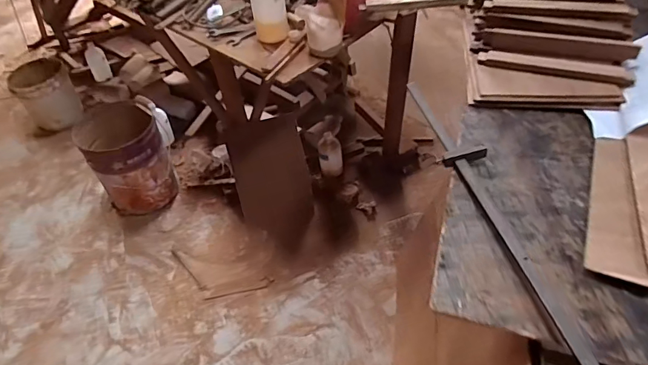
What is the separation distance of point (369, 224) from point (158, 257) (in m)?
0.80

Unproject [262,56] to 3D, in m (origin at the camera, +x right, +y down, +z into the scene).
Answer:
(-0.171, -0.349, 1.232)

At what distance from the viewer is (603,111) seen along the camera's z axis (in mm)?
892

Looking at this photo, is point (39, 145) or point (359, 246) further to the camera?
point (39, 145)

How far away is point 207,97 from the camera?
1708 millimetres

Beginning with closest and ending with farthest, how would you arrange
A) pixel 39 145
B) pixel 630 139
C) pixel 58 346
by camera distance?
1. pixel 630 139
2. pixel 58 346
3. pixel 39 145

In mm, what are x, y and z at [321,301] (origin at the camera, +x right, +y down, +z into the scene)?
(-7, 397, 1488)

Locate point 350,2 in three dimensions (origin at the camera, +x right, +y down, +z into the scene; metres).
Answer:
(0.075, -0.513, 1.268)

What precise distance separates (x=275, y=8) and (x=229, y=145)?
62.7 cm

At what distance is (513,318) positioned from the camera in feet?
2.09

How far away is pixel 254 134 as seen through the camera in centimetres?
168.1

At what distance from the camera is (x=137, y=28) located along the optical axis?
262.8 centimetres

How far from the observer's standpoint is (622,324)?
629 mm

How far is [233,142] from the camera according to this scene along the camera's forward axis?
1689 millimetres

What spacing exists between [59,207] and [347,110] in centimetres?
133.2

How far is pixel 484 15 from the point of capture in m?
1.02

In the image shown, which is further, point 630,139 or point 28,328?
point 28,328

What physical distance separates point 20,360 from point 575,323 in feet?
5.27

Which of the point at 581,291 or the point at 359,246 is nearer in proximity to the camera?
the point at 581,291

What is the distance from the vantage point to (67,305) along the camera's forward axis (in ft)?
5.10

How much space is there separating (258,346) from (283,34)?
954 millimetres

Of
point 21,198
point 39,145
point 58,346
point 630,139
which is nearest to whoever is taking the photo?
point 630,139

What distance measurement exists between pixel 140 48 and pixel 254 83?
1064 millimetres
